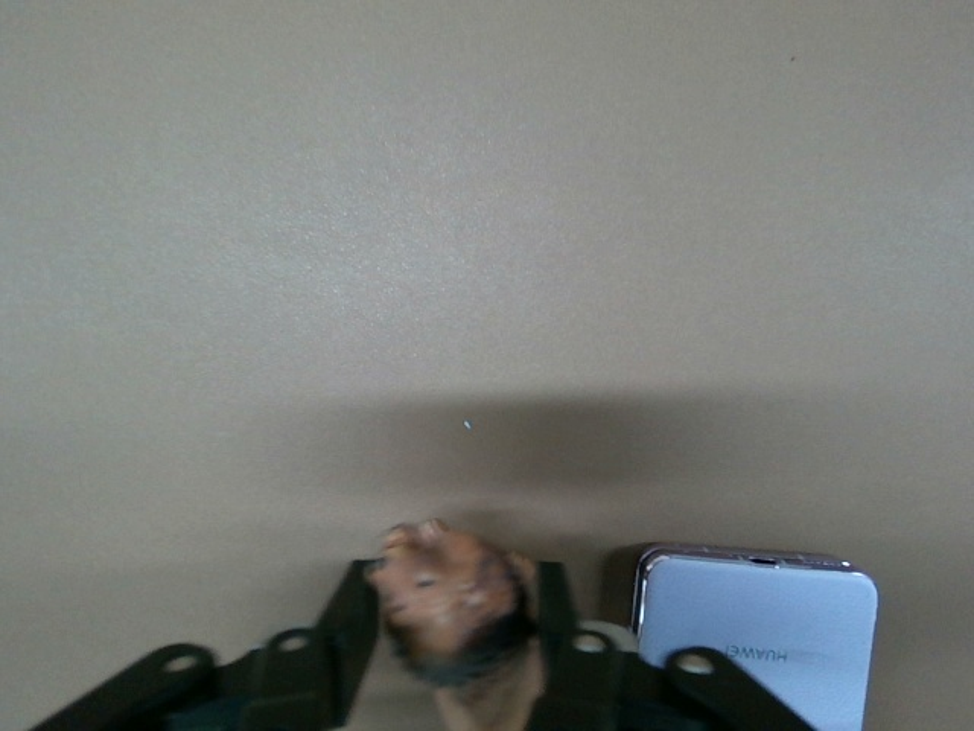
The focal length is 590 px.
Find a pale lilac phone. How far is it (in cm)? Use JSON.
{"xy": [754, 641], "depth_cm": 19.4}
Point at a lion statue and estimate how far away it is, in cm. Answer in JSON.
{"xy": [445, 602], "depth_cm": 13.7}
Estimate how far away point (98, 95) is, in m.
0.187
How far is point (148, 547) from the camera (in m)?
0.197
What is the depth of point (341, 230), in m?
0.191
